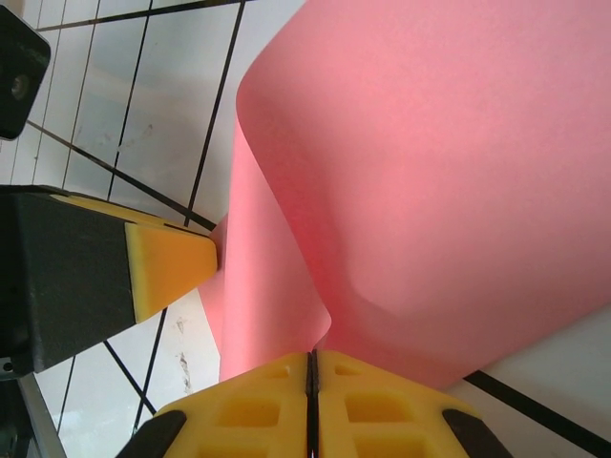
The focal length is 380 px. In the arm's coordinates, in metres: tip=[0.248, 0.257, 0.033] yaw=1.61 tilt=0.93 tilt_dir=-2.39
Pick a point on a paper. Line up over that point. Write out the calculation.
Paper: pixel (429, 172)
Where the gripper would land: (367, 360)
Offset right in the image ≈ 0.025 m
Offset up in the image ≈ 0.051 m
Image right, in the arm's axes = (cos(yaw), sin(yaw)) = (cos(1.61), sin(1.61)) = (-0.039, 0.999)
Image up, in the arm's axes = (-sin(yaw), cos(yaw)) = (-0.999, -0.039)
Move = offset right × image right + offset up × image up = 0.025 × (-0.039, 0.999) + 0.051 × (-0.999, -0.039) = (-0.052, 0.023) m
New position = tip + move = (0.248, 0.257) + (-0.052, 0.023) = (0.196, 0.280) m
Length of the move = √((-0.052)² + 0.023²) = 0.057 m
Lined up to begin with (within 0.02 m)? 0.057 ≥ 0.02, so no
